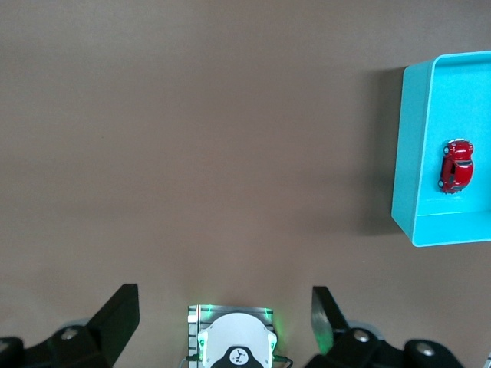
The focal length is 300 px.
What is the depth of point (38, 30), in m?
0.492
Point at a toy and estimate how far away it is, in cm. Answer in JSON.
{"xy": [456, 165], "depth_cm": 56.1}
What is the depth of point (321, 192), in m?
0.600
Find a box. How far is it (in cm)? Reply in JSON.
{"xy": [415, 153], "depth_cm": 50.7}
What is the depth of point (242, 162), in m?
0.576
